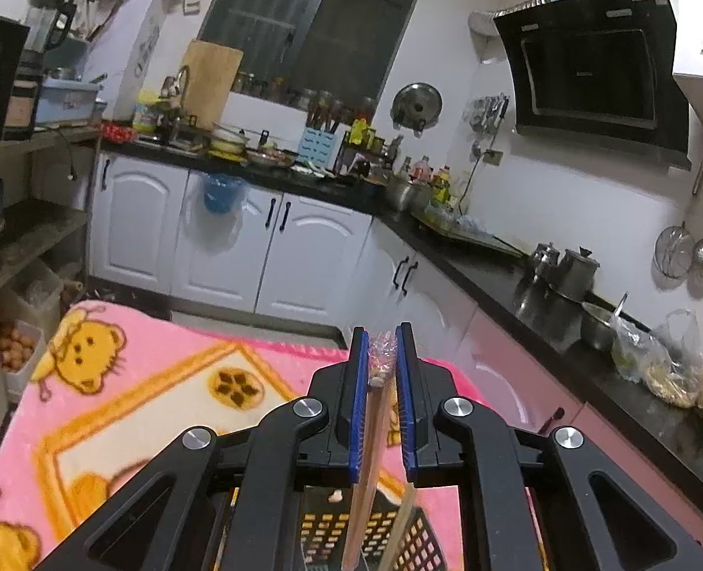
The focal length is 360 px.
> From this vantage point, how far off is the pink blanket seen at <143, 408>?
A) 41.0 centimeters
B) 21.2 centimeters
A
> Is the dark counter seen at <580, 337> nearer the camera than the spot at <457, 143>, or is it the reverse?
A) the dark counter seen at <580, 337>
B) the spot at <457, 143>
A
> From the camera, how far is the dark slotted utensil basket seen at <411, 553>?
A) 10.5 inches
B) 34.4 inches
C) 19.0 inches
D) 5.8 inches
A
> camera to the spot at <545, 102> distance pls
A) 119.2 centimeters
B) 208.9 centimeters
A
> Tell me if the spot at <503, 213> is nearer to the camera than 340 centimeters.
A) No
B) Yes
B
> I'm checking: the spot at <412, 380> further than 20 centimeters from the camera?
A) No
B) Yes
A
